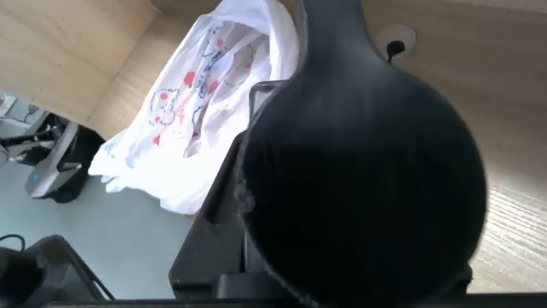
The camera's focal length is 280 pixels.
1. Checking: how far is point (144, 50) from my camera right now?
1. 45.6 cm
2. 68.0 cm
2
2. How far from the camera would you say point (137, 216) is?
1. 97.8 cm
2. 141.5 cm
2
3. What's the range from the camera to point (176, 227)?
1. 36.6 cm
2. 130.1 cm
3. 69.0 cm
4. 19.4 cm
2
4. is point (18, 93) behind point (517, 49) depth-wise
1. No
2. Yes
2
